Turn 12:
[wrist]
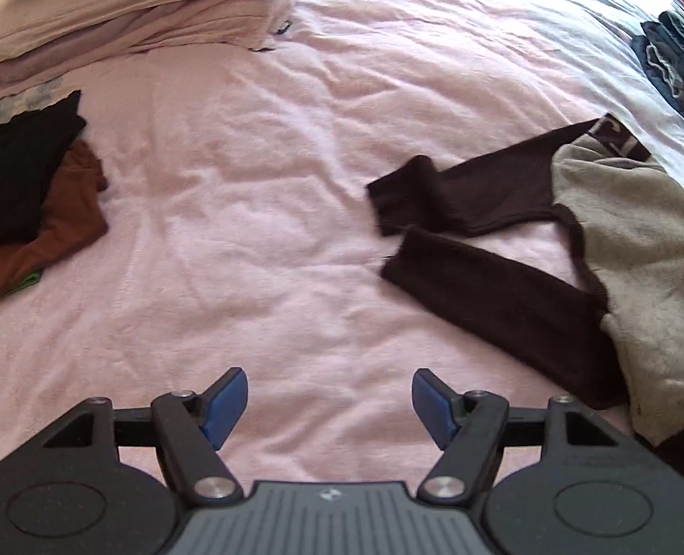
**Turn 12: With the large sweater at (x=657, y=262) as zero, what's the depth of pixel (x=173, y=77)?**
0.158 m.

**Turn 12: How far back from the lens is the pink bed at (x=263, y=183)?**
0.385 m.

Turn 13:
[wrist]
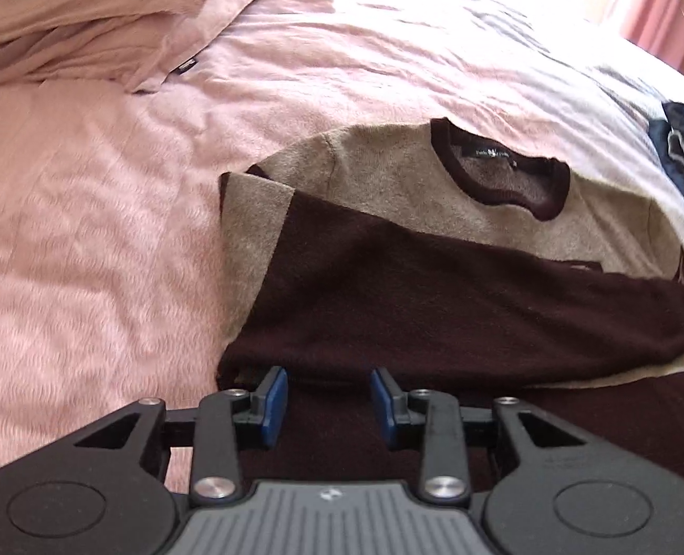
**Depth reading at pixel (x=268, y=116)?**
0.323 m.

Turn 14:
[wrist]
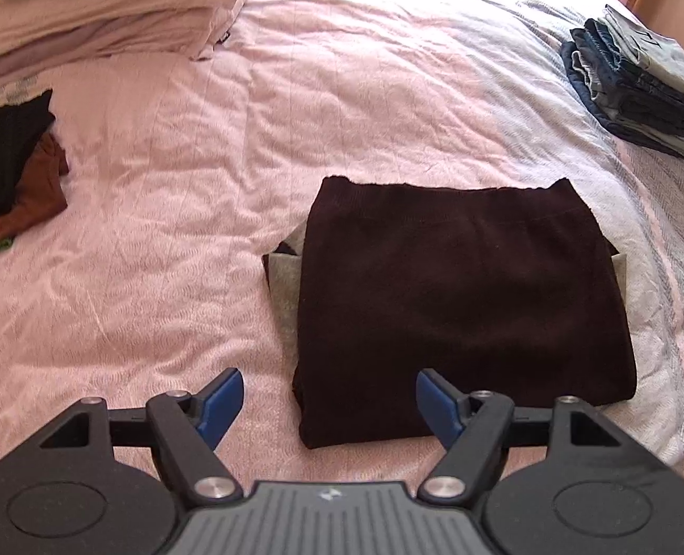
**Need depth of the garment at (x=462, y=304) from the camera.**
0.372 m.

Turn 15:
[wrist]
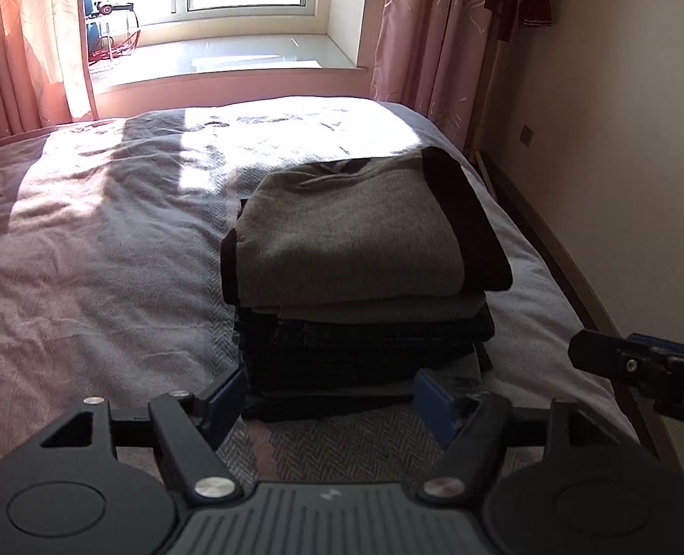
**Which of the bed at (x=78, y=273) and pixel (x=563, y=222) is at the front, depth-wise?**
The bed at (x=78, y=273).

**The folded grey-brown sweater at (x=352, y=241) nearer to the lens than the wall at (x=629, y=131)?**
Yes.

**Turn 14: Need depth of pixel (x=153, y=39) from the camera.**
0.550 m.

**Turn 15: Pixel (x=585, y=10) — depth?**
1.022 m.

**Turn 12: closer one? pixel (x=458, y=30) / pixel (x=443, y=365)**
Pixel (x=443, y=365).

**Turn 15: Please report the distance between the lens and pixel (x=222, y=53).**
1.562 m.

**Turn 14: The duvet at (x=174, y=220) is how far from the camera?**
0.427 m.

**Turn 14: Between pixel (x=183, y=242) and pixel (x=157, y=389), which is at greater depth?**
Pixel (x=183, y=242).

